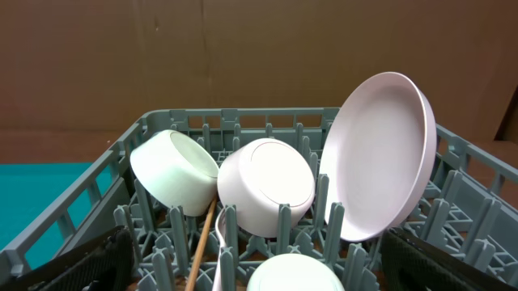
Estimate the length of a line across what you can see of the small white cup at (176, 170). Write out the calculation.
Actual size ≈ 10.4 cm
Endpoints: (142, 144), (212, 198)
Size in the image = √((212 - 142)² + (198 - 144)²) = 88 px
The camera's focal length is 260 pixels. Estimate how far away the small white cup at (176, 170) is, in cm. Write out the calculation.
Depth = focal length · actual size / size in the image = 260 · 10.4 / 88 = 30.7 cm
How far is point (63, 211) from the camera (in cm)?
24.3
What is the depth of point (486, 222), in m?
0.278
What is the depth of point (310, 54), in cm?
55.0
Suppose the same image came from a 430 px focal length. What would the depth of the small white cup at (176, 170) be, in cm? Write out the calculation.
Depth = focal length · actual size / size in the image = 430 · 10.4 / 88 = 50.8 cm
